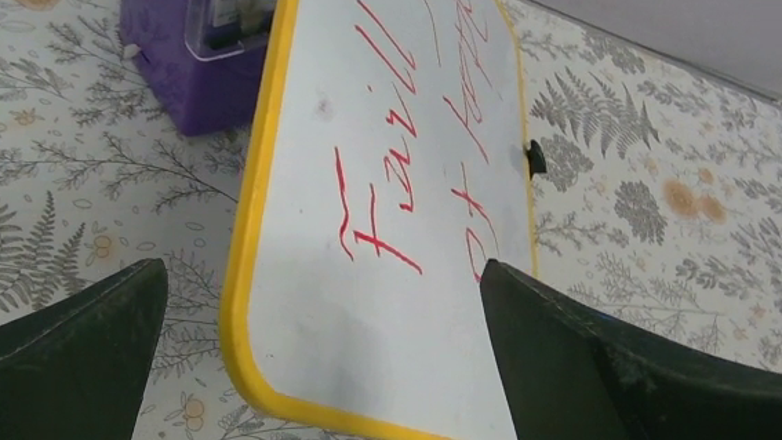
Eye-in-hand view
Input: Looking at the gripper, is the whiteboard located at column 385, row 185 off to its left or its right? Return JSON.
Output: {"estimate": "right"}
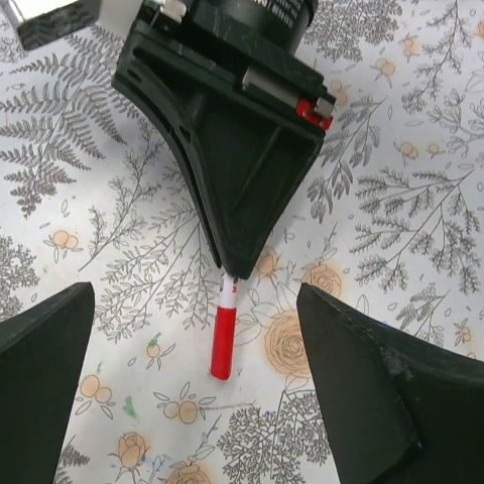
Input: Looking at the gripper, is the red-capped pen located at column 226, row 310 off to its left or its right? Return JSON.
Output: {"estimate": "right"}
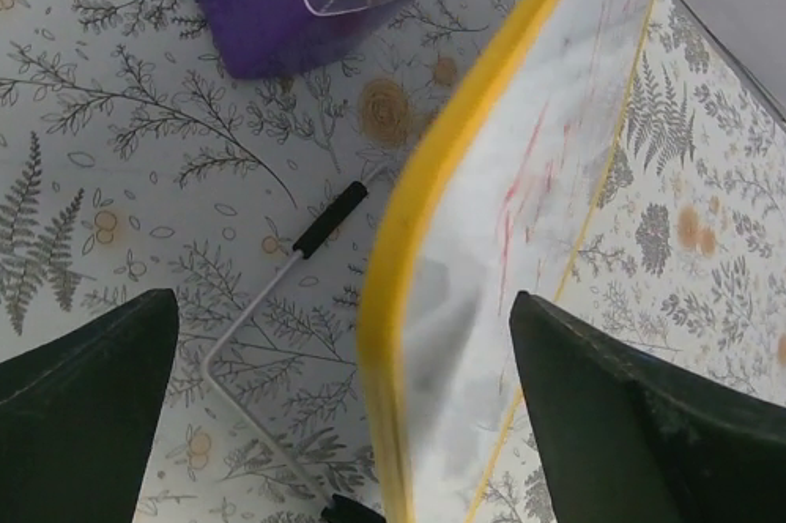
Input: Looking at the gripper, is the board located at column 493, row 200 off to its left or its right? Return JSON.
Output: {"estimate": "right"}
